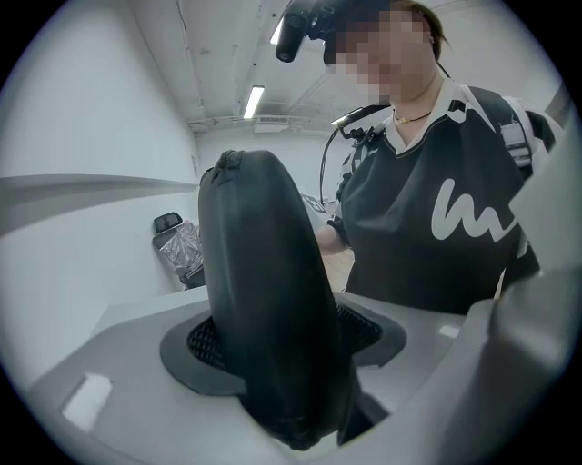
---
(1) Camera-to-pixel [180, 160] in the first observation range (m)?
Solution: 2.18 metres
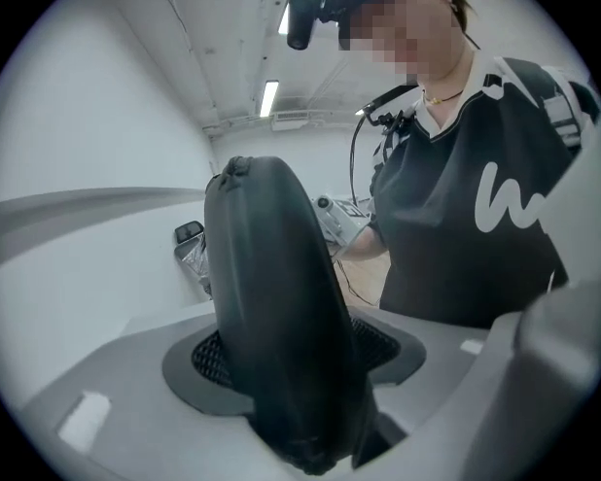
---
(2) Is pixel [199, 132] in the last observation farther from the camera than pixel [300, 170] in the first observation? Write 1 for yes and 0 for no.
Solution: 0
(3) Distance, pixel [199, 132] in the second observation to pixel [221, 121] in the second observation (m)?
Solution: 0.52 metres
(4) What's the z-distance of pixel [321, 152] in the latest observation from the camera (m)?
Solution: 3.59 metres
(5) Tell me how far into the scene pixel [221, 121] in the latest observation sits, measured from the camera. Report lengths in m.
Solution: 2.34 metres
